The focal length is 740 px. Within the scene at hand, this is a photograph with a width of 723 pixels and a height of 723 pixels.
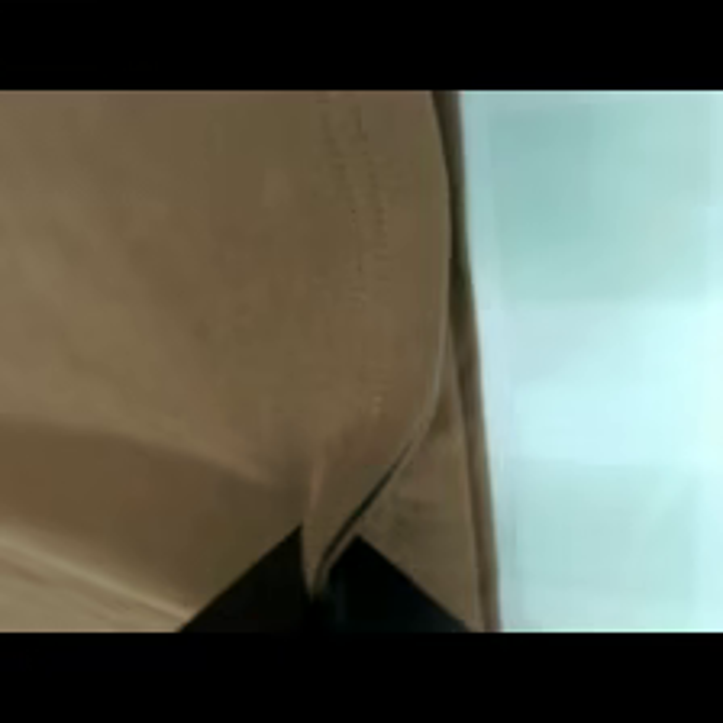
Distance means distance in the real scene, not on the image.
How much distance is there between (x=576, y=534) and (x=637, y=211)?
8.5cm

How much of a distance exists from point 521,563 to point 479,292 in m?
0.081

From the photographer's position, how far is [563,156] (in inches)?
5.87

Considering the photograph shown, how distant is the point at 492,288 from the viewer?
171 mm

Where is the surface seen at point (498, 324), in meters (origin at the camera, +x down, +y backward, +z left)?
(-0.018, -0.174, -0.044)

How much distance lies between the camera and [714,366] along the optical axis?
158 mm

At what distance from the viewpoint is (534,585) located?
20.9cm

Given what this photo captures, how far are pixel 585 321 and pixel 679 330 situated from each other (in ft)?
0.061

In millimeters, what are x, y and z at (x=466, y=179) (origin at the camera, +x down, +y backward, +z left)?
(-48, -161, -33)

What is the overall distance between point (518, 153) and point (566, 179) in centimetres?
1.1

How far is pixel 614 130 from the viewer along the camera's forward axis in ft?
0.470

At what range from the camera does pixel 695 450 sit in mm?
169

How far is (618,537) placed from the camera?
0.617 ft

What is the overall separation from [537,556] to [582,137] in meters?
0.111

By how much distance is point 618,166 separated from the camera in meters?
0.146

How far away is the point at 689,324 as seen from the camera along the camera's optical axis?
0.155 m

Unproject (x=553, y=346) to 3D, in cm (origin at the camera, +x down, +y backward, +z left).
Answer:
(-1.3, -17.0, -5.5)

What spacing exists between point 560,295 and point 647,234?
2.2 centimetres
